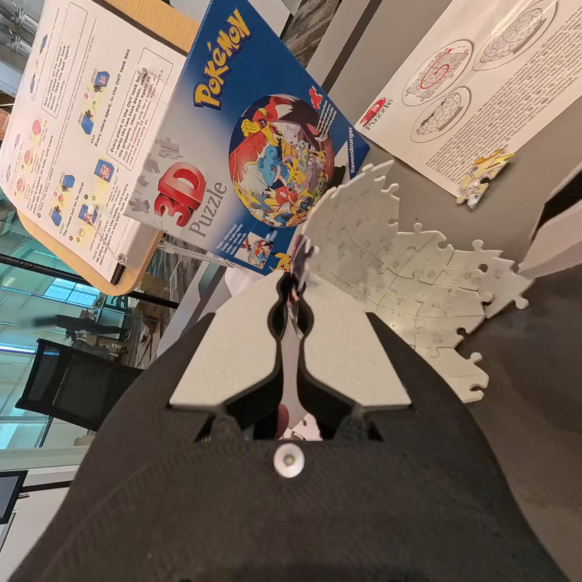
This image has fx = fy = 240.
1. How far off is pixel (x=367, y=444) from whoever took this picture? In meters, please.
0.051 m.
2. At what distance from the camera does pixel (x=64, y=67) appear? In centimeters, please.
30.5 cm.
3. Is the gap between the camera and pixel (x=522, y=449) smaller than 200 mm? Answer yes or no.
Yes.
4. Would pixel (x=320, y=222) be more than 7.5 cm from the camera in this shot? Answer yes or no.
Yes.
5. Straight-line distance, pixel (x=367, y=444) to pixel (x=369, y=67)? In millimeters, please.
464 mm.
